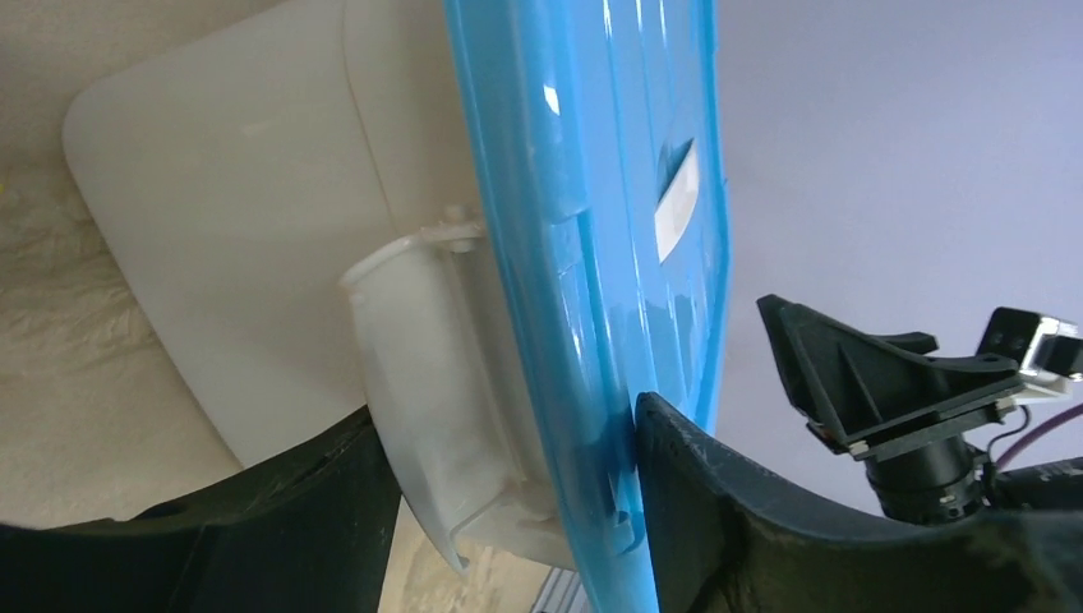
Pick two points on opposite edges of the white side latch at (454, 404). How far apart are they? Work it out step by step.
Physical size ≈ 3.3 cm
Opposite edges: (375, 425), (525, 386)
Size in the image = √((525 − 375)² + (425 − 386)²) = 155 px
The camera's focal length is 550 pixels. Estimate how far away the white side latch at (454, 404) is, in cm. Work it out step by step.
Distance from the camera = focal length × physical size ÷ size in the image = 550 × 3.3 ÷ 155 = 11.7 cm
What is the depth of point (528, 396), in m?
0.123
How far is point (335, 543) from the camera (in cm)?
9.5
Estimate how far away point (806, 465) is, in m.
0.593
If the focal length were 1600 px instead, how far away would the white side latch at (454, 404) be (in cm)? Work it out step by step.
Distance from the camera = focal length × physical size ÷ size in the image = 1600 × 3.3 ÷ 155 = 34.1 cm
